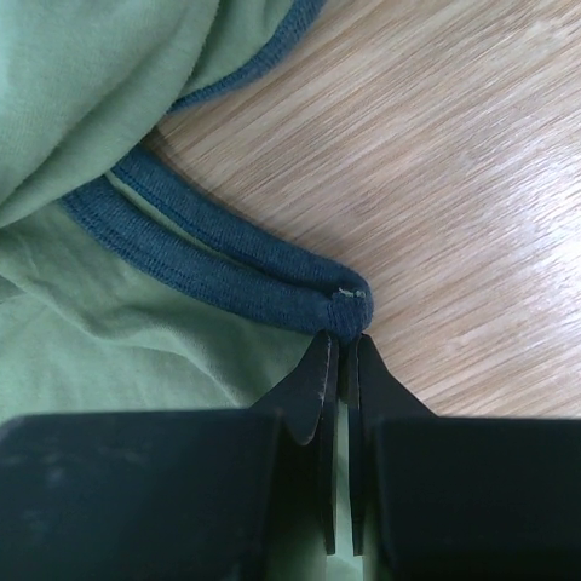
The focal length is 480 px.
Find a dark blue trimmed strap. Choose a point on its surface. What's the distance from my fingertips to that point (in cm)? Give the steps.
Where the fingertips would meet: pixel (345, 347), depth ~ 14.9 cm
Dark blue trimmed strap: pixel (281, 285), depth ~ 16.0 cm
Ahead = object depth - fingertip depth = 16.0 - 14.9 = 1.1 cm
Right of the fingertips ~ -2.2 cm
Down from the fingertips ~ -2.0 cm
Total distance = sqrt(ahead**2 + right**2 + down**2) = sqrt(1.1**2 + (-2.2)**2 + (-2.0)**2) = 3.2 cm
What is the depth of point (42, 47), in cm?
11.2
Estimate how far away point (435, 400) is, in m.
0.164
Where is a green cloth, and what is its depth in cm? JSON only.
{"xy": [74, 332], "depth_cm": 18.1}
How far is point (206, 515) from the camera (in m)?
0.030
